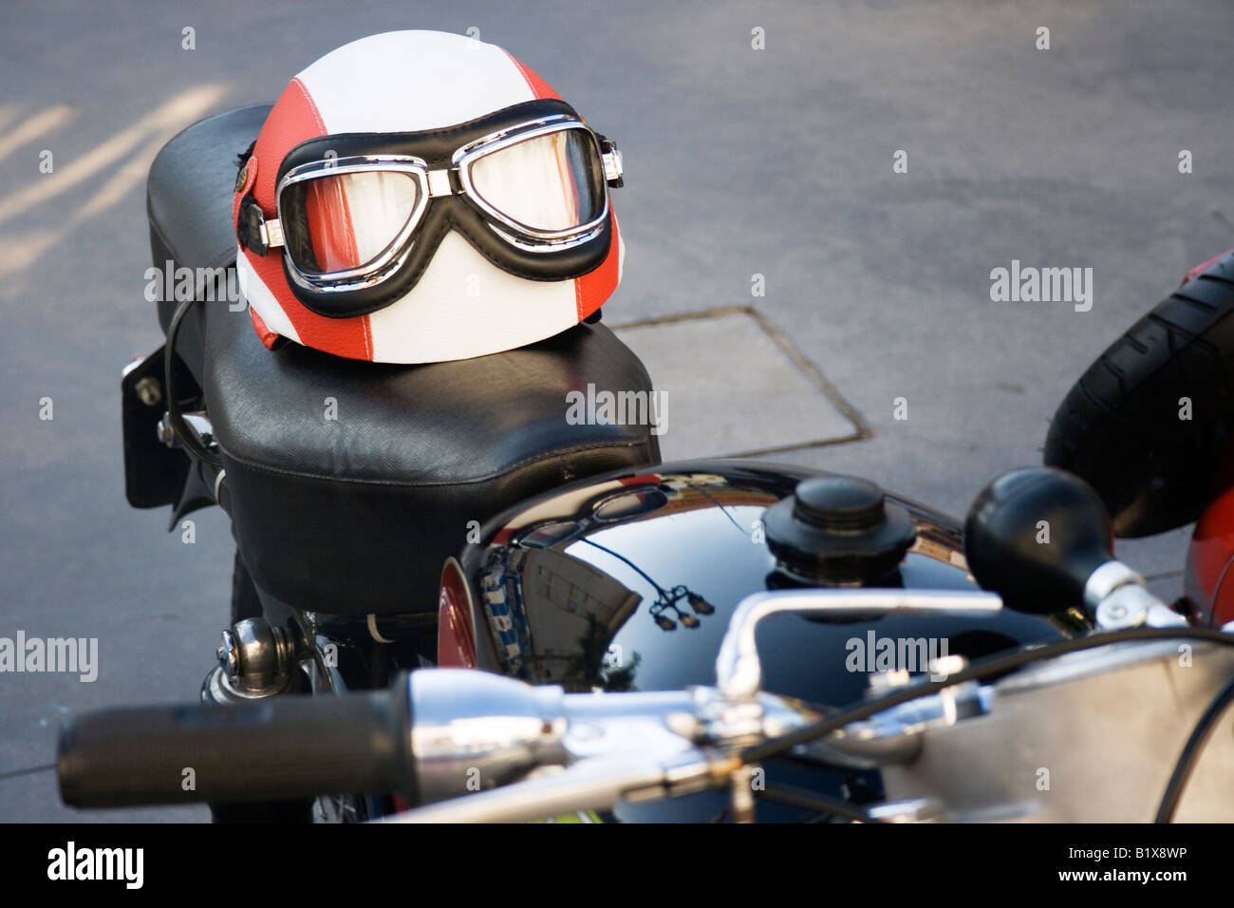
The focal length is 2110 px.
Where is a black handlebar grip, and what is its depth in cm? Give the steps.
Location: (239, 750)
Endpoints: (57, 765), (410, 740)
Size in the image = √((410 - 57)² + (765 - 740)²) = 354 px
Real size ≈ 13.1 cm
Depth = focal length · real size / size in the image = 2110 · 13.1 / 354 = 78.1 cm
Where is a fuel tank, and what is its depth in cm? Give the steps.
Location: (690, 578)
Endpoints: (443, 583), (1075, 623)
Size in the image = √((1075 - 443)² + (623 - 583)²) = 633 px
Real size ≈ 31.0 cm
Depth = focal length · real size / size in the image = 2110 · 31.0 / 633 = 103.3 cm
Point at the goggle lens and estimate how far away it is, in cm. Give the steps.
Location: (543, 180)
Endpoints: (472, 180), (604, 180)
Size in the image = 604 - 472 = 132 px
Real size ≈ 7.9 cm
Depth = focal length · real size / size in the image = 2110 · 7.9 / 132 = 126.3 cm
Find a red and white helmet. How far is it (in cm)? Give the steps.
Location: (424, 205)
Endpoints: (233, 209), (609, 201)
Size in the image = √((609 - 233)² + (209 - 201)²) = 376 px
Real size ≈ 22.2 cm
Depth = focal length · real size / size in the image = 2110 · 22.2 / 376 = 124.6 cm
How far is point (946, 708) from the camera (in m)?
0.833
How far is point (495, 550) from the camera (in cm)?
110.6
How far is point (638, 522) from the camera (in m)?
1.083
